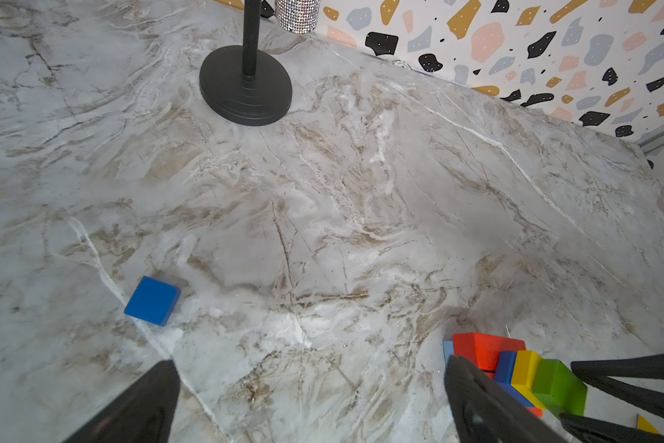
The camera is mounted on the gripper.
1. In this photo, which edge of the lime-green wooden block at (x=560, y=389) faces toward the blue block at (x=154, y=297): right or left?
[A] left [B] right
A
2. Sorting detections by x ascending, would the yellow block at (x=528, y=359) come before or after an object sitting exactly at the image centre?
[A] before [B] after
B
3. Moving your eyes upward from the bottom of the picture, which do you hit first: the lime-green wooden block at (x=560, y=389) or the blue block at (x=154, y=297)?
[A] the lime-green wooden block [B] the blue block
A
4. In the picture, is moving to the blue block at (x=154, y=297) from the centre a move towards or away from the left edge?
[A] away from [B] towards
B
